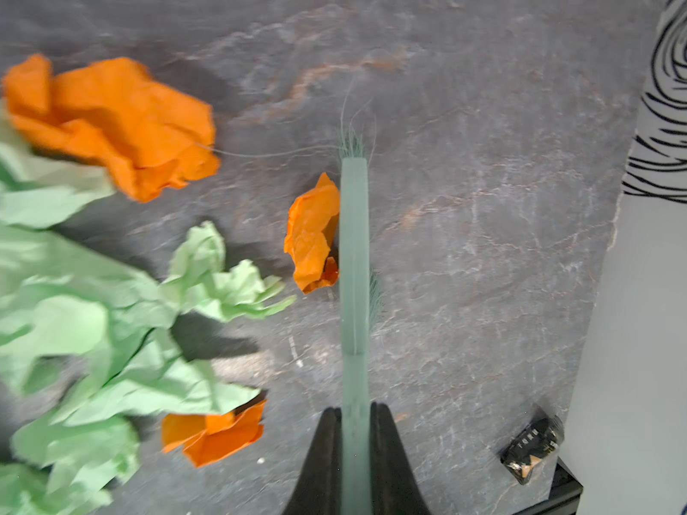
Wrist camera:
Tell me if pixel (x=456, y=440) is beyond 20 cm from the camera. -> yes
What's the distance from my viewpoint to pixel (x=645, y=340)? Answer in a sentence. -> The photo places pixel (x=645, y=340) at a depth of 32.2 cm.
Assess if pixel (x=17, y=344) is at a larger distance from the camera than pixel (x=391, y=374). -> no
